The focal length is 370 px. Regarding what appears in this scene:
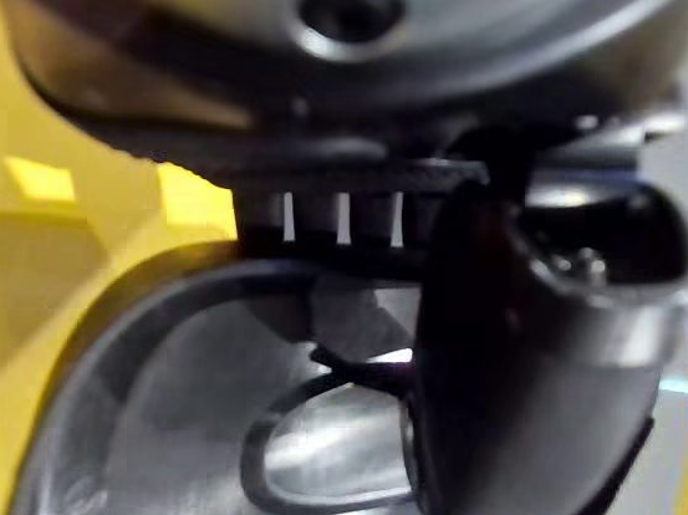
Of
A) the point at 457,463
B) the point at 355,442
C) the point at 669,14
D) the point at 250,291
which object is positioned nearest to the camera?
the point at 669,14

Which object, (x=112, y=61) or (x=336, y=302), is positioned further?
(x=336, y=302)

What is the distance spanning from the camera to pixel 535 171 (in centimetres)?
5.0

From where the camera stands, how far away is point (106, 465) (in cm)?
8.6

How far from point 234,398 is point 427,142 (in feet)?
0.26

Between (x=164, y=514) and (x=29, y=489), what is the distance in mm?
33

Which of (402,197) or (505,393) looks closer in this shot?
(505,393)

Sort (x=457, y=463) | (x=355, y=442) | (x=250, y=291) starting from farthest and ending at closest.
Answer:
(x=355, y=442), (x=250, y=291), (x=457, y=463)

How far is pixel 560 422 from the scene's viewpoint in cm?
4.8

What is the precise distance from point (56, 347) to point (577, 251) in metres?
0.17

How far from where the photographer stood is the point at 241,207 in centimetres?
8.5

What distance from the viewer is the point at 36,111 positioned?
12.6 centimetres

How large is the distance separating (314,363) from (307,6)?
0.259 ft

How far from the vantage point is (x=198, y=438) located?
95 mm

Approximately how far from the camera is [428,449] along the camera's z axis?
0.07 metres

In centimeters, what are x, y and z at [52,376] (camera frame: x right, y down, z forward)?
(-6.2, 2.5, 7.8)

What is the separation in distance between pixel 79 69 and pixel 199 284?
0.04 meters

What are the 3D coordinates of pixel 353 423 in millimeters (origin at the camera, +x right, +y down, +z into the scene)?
(3, 47, 104)

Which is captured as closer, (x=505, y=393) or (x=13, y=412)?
(x=505, y=393)

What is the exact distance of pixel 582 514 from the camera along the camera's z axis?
0.06 meters

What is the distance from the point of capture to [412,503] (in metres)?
0.12

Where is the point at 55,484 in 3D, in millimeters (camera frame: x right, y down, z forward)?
(-62, 48, 77)

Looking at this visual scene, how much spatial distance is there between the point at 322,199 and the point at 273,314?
3.0 centimetres
